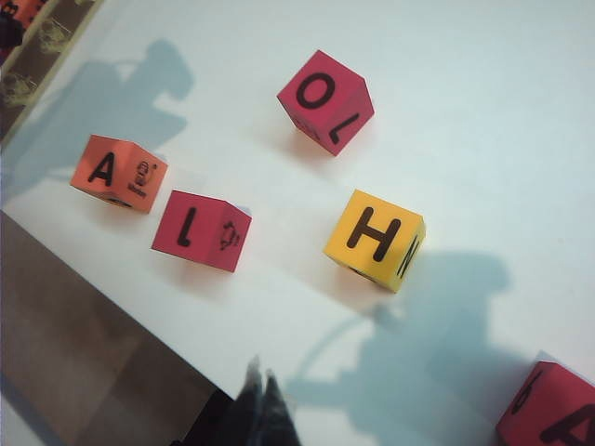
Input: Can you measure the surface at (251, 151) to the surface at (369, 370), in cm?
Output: 21.2cm
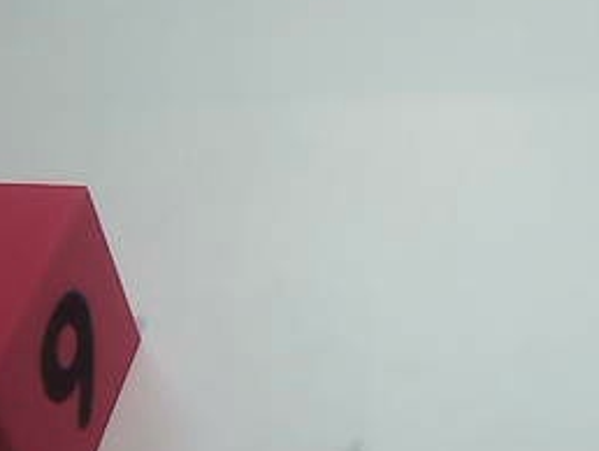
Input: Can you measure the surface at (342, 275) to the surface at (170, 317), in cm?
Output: 4.3cm
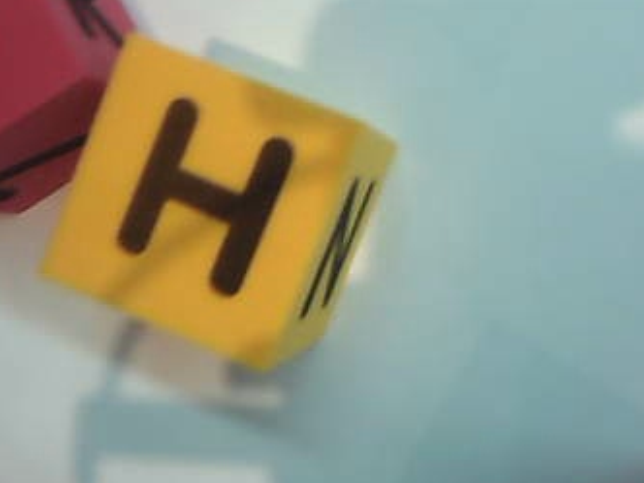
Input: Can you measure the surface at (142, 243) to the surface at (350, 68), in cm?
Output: 7.2cm
